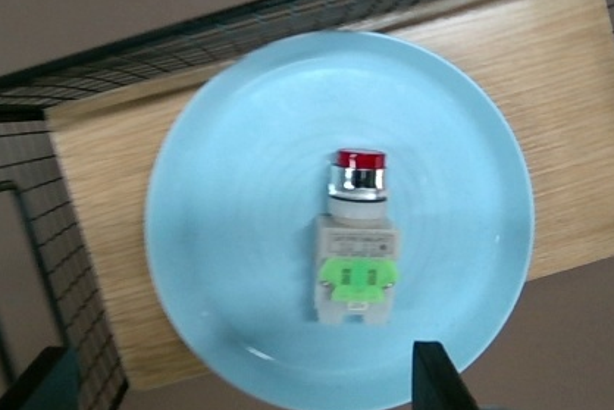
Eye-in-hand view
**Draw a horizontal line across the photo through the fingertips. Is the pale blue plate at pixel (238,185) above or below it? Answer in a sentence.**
The pale blue plate at pixel (238,185) appears above the fingertips in the photo.

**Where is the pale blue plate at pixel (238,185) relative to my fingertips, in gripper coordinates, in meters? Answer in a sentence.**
The fingertips will meet the pale blue plate at pixel (238,185) after a gripper-frame move of 0.012 metres left, 0.030 metres up and 0.122 metres forward.

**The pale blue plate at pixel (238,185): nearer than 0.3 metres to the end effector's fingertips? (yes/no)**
yes

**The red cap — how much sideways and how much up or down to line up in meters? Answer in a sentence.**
The move is 0.040 metres right and 0.046 metres up.

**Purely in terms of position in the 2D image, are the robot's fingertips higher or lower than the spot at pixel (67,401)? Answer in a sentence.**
The robot's fingertips are higher in the 2D image.

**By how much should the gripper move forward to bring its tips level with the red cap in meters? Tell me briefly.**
0.105 metres forward.

